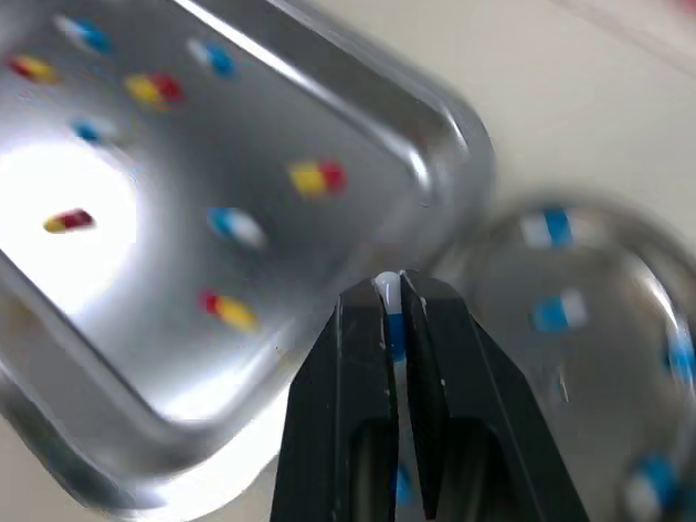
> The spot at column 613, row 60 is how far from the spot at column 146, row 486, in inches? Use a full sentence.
The distance separating the spot at column 146, row 486 and the spot at column 613, row 60 is roughly 11.2 in.
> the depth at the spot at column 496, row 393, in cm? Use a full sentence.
The z-distance from the camera to the spot at column 496, row 393 is 6.2 cm.
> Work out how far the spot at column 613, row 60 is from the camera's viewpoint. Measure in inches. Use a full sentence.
Seen from the camera, the spot at column 613, row 60 lies at a depth of 8.8 in.
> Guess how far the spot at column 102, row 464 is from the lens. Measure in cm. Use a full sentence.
The camera sees the spot at column 102, row 464 at a depth of 14.2 cm.
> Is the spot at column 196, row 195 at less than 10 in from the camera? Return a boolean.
true
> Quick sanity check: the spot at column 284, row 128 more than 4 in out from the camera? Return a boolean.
true
